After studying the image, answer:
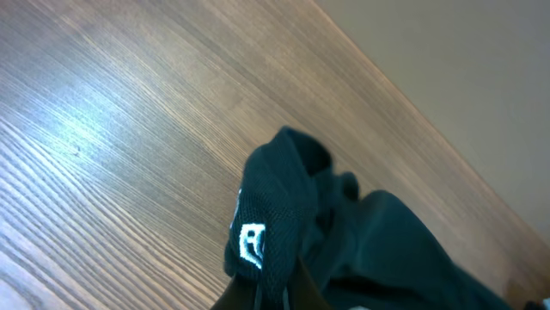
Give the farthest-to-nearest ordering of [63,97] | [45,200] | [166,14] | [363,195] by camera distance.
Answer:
[363,195] → [166,14] → [63,97] → [45,200]

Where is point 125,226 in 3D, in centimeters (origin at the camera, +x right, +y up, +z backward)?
(-17.3, -8.1, -31.8)

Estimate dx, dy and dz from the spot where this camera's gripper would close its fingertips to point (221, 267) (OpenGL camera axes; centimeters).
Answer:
(-6.8, -10.7, -25.7)

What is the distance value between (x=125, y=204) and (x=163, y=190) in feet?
0.147

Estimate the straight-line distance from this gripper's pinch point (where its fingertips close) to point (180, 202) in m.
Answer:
0.282

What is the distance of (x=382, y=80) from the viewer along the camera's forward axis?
580 mm

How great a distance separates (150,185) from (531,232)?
2.852ft

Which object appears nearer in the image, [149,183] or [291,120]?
[149,183]

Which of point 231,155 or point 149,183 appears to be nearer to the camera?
point 149,183

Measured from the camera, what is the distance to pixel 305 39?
1.689 ft

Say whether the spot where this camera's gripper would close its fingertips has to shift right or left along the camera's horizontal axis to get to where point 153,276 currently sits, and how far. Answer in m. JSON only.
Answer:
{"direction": "left", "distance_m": 0.139}

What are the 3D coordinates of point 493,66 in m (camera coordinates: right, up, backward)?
(0.364, 0.148, -0.460)

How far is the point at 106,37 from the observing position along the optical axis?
0.361 m

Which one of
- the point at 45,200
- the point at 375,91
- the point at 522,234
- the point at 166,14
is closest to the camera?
the point at 45,200

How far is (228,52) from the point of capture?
43.5cm

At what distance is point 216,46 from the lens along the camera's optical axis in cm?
42.9

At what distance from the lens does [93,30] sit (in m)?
0.356

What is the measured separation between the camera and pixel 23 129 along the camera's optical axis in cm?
29.9

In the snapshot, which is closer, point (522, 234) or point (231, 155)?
point (231, 155)

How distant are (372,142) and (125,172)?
0.410m

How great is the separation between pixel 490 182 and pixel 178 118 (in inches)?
27.28

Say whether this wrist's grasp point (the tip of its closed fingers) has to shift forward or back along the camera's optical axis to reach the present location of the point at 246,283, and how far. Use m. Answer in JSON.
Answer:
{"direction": "back", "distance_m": 0.030}

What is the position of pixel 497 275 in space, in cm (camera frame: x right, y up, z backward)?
(47.0, -25.3, -58.5)

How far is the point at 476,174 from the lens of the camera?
64.2 centimetres

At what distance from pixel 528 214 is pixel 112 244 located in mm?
853

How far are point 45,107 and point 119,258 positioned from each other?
191 mm

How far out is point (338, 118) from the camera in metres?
0.499
